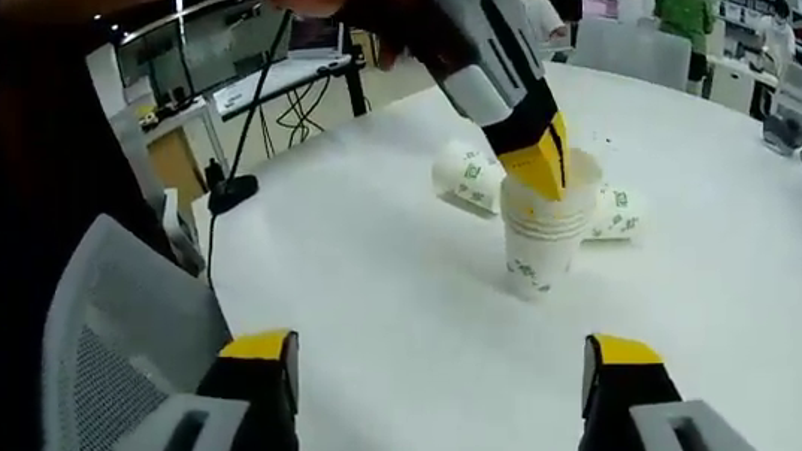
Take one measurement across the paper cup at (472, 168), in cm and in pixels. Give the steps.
Physical size: about 6.1 cm
Edges: (462, 199), (479, 150)
Size in pixels = sqrt((479 - 462)^2 + (199 - 150)^2) = 52 px
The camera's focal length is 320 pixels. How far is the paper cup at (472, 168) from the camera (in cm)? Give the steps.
Distance from the camera = focal length * physical size / size in pixels = 320 * 6.1 / 52 = 37.5 cm
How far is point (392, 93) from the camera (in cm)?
343.1
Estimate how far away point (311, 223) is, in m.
0.389
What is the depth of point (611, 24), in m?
0.907
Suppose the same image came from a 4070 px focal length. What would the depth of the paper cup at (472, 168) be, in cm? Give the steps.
Distance from the camera = focal length * physical size / size in pixels = 4070 * 6.1 / 52 = 477.4 cm
